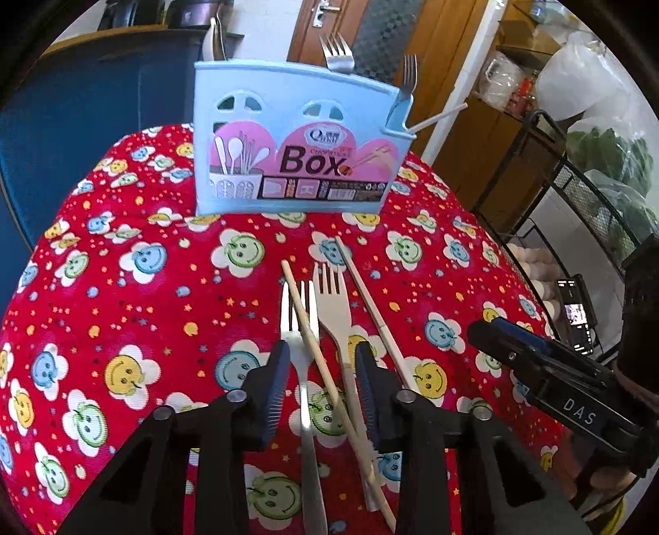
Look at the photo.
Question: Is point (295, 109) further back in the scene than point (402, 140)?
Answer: nope

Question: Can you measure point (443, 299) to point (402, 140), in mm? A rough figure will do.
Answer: 145

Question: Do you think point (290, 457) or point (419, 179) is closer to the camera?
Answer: point (290, 457)

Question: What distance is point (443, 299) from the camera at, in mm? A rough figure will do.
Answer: 205

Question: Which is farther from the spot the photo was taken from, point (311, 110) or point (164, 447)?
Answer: point (311, 110)

